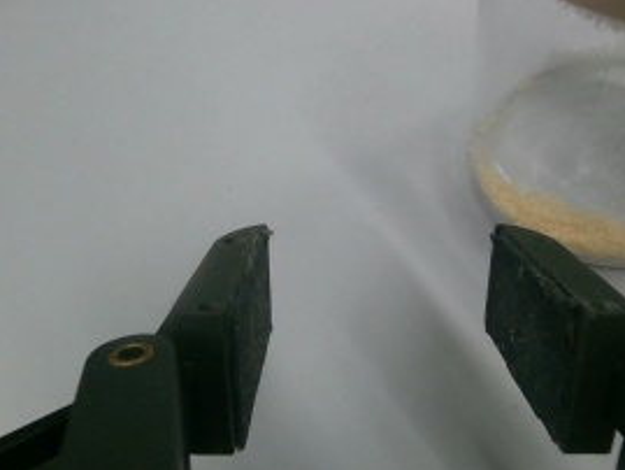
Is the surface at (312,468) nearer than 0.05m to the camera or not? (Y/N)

N.

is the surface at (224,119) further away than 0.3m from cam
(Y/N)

N.

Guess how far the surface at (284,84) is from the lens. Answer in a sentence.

The photo places the surface at (284,84) at a depth of 0.196m.

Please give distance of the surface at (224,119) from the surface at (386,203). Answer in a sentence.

From the surface at (224,119) to the surface at (386,203) it is 0.075m.

